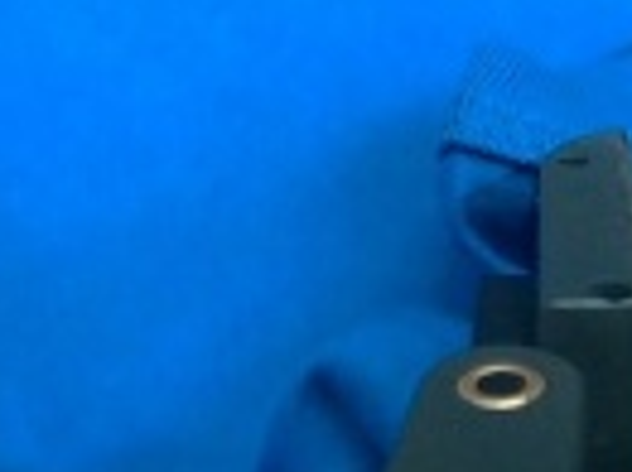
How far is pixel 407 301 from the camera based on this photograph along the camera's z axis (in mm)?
116

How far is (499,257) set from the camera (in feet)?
0.372

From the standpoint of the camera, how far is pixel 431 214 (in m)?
0.124

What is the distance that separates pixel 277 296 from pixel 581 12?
2.58 inches

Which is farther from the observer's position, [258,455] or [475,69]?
[475,69]

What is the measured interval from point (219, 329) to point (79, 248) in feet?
0.055

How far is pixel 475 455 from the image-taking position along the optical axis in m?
0.061

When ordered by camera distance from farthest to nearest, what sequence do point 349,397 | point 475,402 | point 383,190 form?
point 383,190 → point 349,397 → point 475,402

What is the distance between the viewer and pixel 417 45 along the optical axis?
0.459 ft

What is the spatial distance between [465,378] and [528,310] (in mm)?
21

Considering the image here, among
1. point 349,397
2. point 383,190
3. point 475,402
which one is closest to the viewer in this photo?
point 475,402

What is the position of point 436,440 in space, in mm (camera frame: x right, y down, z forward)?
(7, 12, 63)

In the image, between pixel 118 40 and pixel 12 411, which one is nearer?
pixel 12 411

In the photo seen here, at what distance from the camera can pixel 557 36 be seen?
14.4 centimetres

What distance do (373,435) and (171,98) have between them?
4.9cm

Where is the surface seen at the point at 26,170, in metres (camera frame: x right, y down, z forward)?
(-0.029, -0.007, 0.119)

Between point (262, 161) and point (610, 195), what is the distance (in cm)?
4.9

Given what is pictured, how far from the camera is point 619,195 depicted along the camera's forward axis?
0.086 meters

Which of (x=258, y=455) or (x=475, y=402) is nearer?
(x=475, y=402)

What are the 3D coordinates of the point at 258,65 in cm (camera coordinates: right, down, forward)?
(-0.7, -2.2, 13.8)

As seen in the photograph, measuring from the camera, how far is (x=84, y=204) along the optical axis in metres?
0.117

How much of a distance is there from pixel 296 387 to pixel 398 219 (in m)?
0.025

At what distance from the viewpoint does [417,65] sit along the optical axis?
13.8 centimetres
